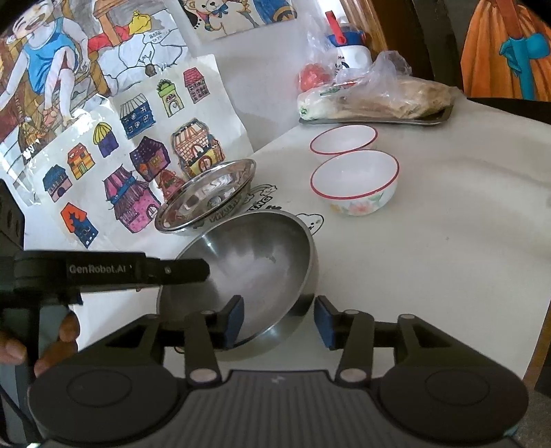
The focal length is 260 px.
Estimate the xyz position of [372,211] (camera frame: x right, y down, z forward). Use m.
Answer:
(0.088, -0.027, 0.227)

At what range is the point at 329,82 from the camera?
1.397 feet

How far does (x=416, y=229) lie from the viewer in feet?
0.646

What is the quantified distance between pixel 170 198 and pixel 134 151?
10.1cm

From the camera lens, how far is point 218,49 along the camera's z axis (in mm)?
361

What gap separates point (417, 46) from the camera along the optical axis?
0.480 m

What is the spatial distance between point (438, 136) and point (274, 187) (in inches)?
9.74

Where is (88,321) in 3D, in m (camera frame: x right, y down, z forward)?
(-0.279, 0.121, 0.283)

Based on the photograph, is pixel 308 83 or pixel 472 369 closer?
pixel 472 369

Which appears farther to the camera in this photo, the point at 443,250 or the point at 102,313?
the point at 102,313

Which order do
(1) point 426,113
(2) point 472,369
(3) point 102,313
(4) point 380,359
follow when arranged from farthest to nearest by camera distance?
(1) point 426,113, (3) point 102,313, (4) point 380,359, (2) point 472,369

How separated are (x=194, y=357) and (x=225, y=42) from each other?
1.647 feet

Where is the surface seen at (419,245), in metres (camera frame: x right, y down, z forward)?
(0.115, 0.005, 0.185)

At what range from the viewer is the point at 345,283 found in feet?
0.625

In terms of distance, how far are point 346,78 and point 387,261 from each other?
1.277 ft

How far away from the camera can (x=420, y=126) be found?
320mm

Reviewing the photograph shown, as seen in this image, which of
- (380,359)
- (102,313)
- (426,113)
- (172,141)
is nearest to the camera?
(380,359)

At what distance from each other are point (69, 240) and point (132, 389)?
42.1 cm

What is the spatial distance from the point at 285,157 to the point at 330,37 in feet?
1.003

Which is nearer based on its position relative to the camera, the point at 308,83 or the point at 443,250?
the point at 443,250

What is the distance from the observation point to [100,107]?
11.17 inches

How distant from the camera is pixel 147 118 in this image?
34.3cm

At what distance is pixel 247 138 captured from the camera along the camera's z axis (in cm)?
45.7
